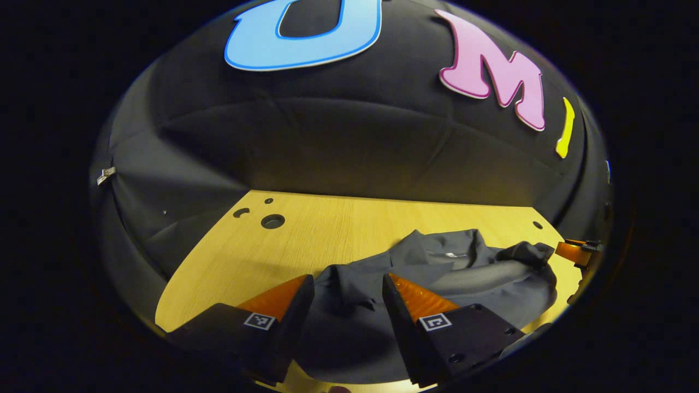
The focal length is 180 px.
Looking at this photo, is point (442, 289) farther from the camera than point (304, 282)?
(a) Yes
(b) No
(a) Yes
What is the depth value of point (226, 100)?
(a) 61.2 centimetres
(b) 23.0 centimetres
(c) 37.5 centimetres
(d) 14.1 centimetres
(b) 23.0 centimetres
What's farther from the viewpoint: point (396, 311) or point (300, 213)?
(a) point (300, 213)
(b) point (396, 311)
(a) point (300, 213)
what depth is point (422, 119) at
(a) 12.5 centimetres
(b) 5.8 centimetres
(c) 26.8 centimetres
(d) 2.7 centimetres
(c) 26.8 centimetres
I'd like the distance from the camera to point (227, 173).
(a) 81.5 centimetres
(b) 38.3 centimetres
(b) 38.3 centimetres
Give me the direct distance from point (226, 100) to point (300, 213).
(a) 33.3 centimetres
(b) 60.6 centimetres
(a) 33.3 centimetres
